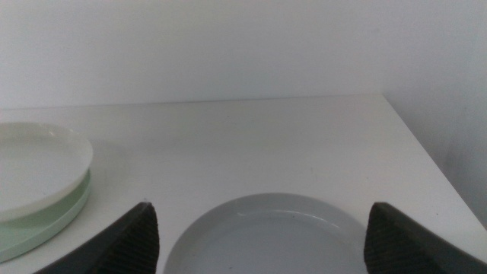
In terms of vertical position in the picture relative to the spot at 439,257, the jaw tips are further up.
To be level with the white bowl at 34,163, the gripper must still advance 32 centimetres.
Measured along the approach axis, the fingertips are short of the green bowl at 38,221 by 21 centimetres.
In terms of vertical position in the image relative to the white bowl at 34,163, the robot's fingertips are further down.
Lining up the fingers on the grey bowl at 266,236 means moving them 2 centimetres right and 14 centimetres down.
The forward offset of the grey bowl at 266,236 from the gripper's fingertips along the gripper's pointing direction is 19 centimetres.
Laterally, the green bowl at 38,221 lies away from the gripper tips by 23 centimetres left.
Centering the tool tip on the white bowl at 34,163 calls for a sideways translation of 29 centimetres left.
